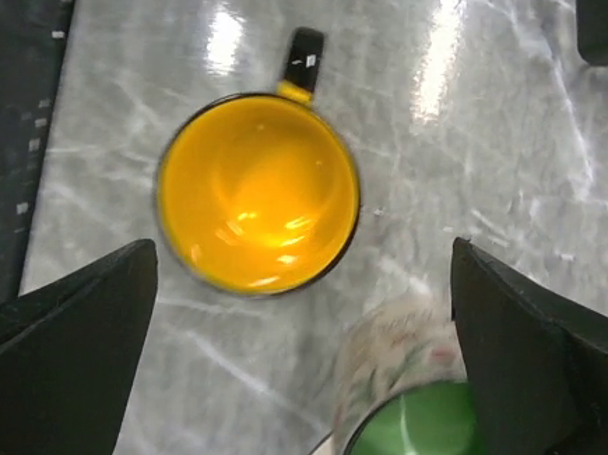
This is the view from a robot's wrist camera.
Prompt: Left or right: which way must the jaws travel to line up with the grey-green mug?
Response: Right.

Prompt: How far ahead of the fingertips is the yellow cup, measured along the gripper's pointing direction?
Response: Approximately 0.123 m.

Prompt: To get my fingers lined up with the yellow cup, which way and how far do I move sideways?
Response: 0.031 m to the left.

